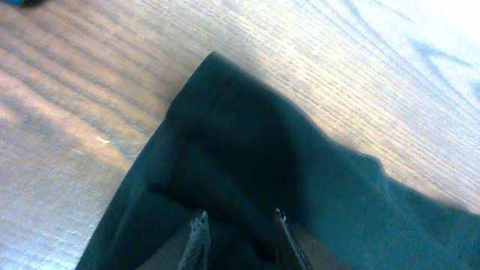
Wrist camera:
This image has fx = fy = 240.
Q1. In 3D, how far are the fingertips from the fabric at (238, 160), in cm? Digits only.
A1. 5.6

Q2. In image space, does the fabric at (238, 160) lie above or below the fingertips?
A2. above

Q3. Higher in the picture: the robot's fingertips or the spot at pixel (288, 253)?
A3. the robot's fingertips

